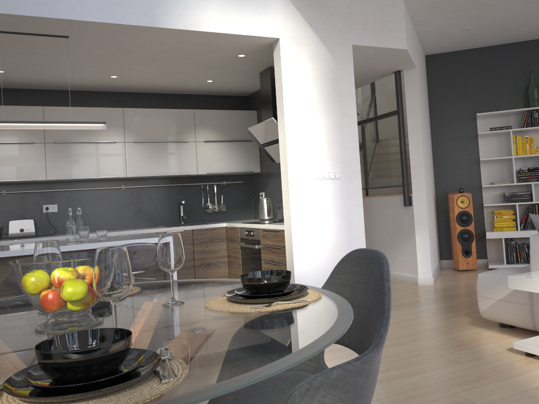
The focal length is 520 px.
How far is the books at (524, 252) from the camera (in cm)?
667.4
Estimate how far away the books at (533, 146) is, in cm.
676.2
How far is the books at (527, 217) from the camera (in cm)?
676.2
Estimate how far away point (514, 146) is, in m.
6.811
